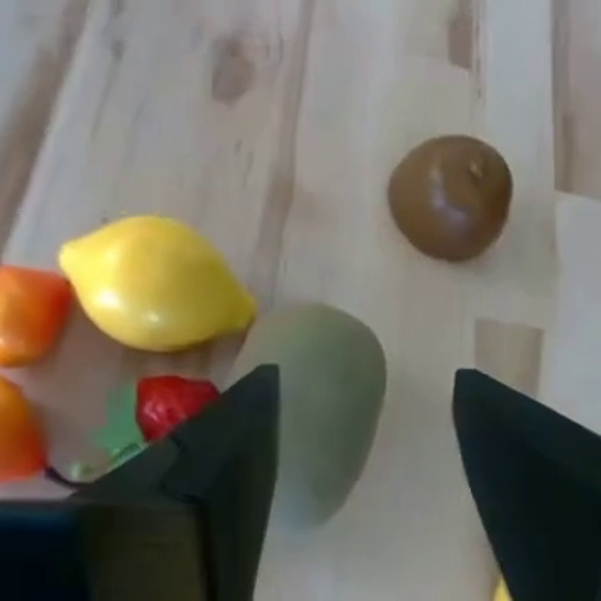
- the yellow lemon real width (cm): 5
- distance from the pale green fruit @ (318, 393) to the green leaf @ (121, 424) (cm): 6
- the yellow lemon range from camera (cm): 16
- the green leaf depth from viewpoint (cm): 16
